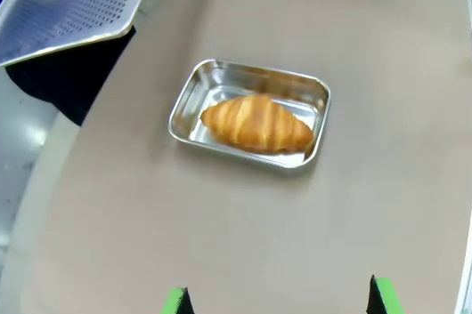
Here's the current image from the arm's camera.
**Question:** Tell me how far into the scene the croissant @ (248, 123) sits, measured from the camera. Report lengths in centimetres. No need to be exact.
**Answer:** approximately 39 cm

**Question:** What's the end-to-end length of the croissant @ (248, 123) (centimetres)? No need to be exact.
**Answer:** approximately 13 cm

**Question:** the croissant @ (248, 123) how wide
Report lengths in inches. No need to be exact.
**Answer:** approximately 3 in

